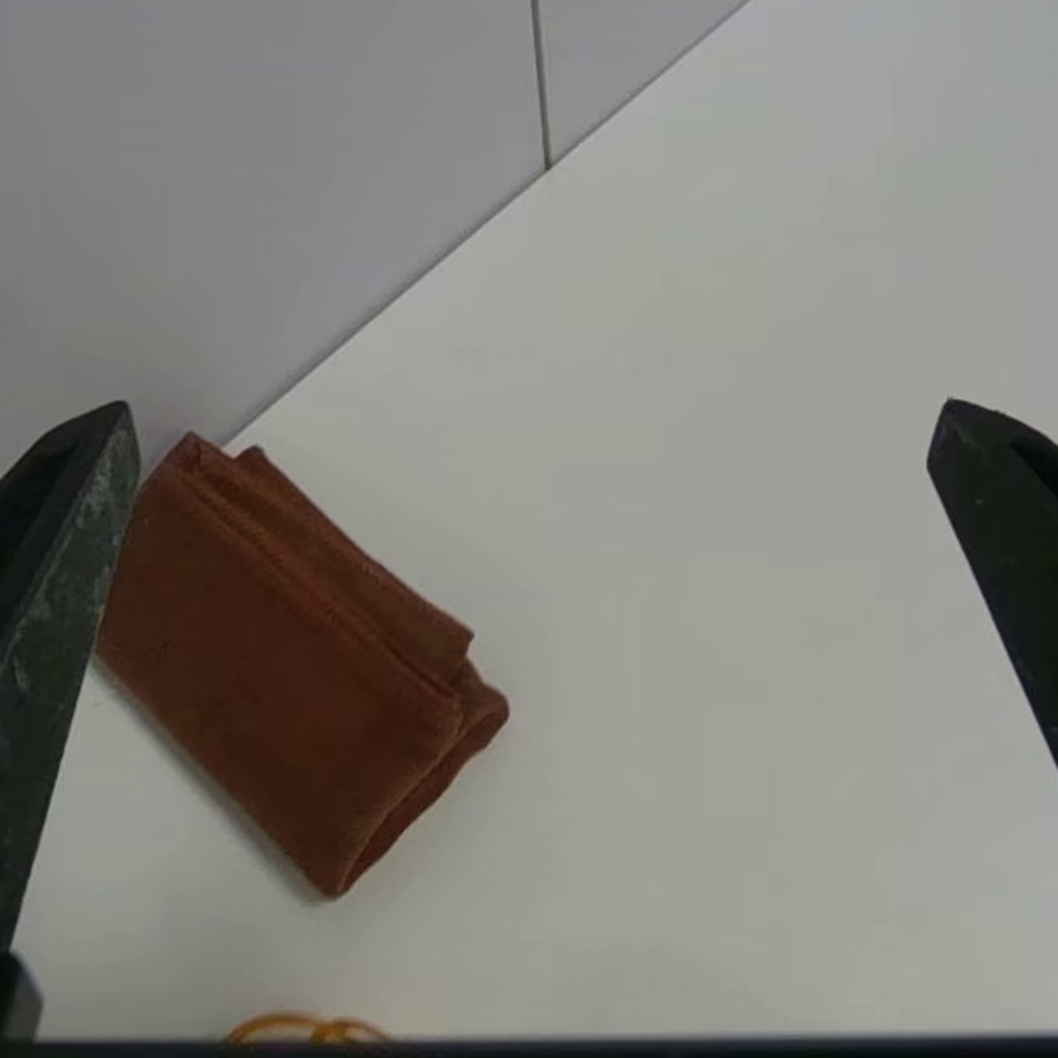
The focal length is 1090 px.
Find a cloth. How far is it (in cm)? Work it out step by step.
Location: (285, 674)
Opposite edges: (182, 751), (369, 557)
Apparent size = sqrt((369 - 182)**2 + (751 - 557)**2) = 269 px
Real size ~ 9.4 cm
Distance = focal length * real size / apparent size = 1090 * 9.4 / 269 = 38.1 cm
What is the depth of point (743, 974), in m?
0.34
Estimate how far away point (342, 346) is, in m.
0.48
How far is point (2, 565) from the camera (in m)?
0.09
